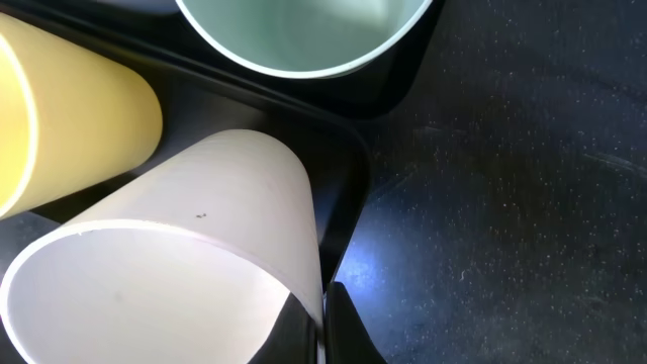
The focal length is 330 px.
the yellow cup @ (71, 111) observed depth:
11.0 cm
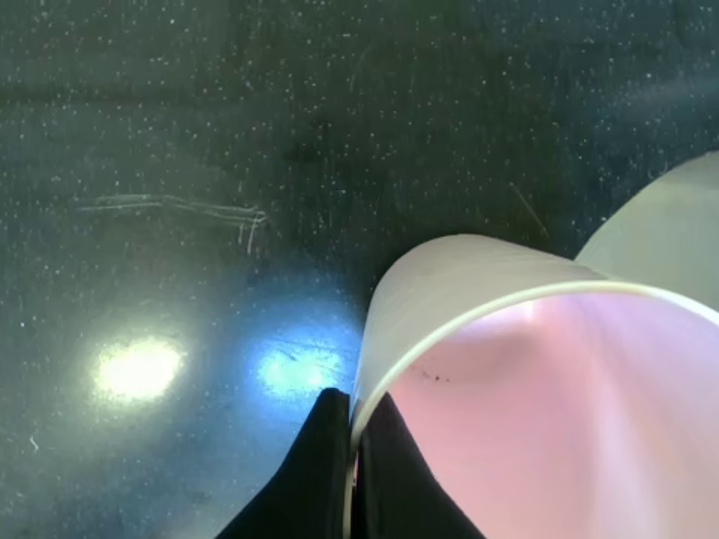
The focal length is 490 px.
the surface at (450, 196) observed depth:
15.1 cm
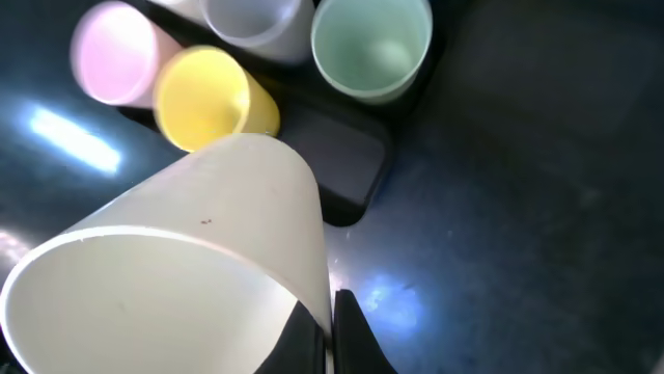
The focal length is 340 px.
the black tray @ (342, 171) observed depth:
29.6 cm
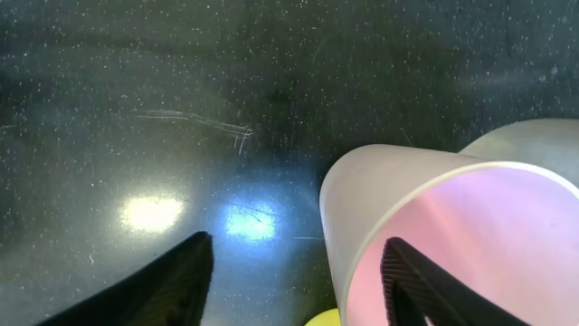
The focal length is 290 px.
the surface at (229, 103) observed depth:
13.6 cm
